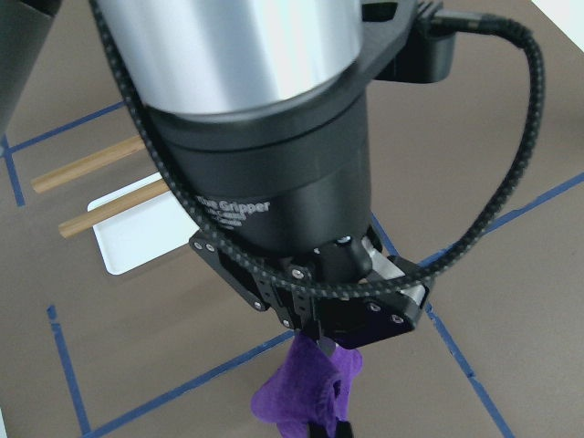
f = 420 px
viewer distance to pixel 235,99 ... 11.7 cm.
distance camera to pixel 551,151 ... 55.2 cm.
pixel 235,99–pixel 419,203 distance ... 45.3 cm.
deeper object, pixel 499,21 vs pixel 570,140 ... Pixel 570,140.
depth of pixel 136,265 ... 52.1 cm.
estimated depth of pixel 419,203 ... 53.5 cm.
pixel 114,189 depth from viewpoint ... 56.2 cm.
